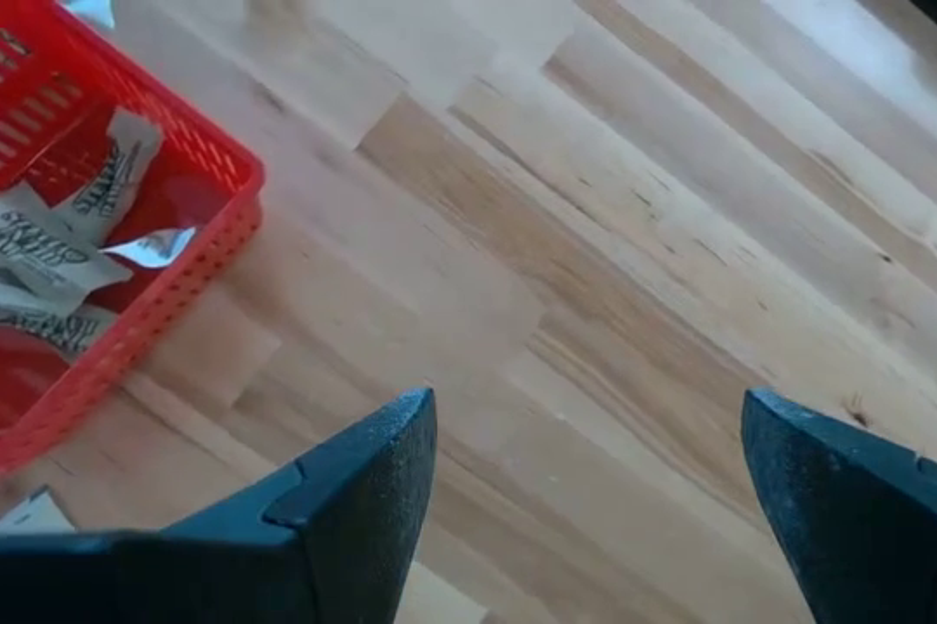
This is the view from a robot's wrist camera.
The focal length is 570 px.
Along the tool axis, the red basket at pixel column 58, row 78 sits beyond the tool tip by 6 inches.
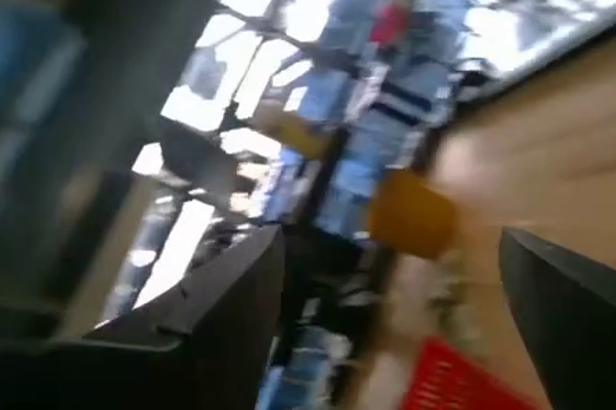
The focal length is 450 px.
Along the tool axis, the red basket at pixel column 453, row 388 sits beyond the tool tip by 8 inches.
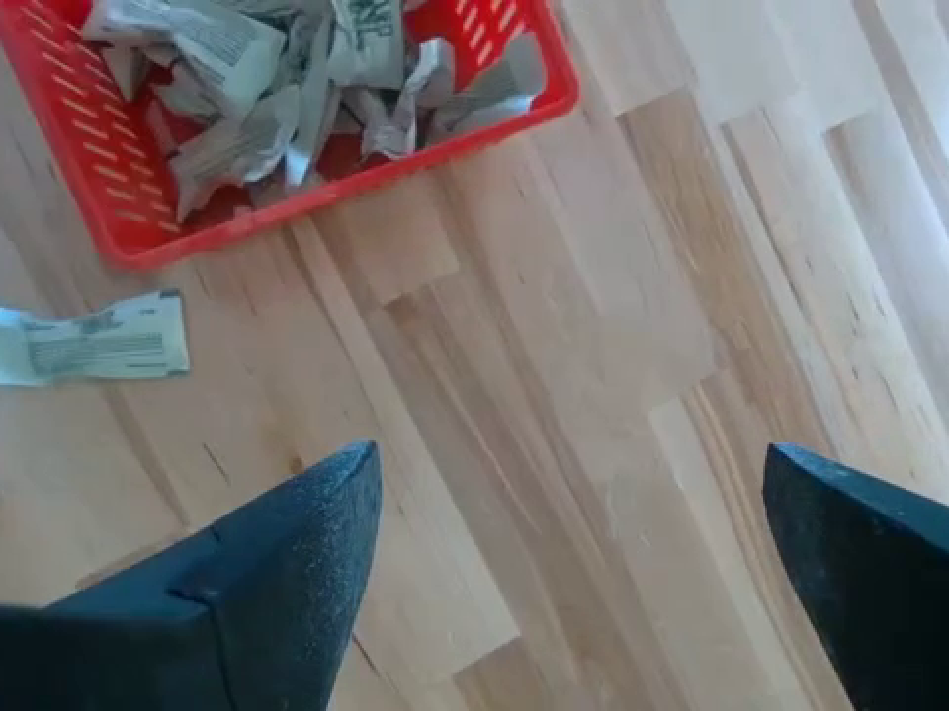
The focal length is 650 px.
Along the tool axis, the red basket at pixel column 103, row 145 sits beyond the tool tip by 4 inches.
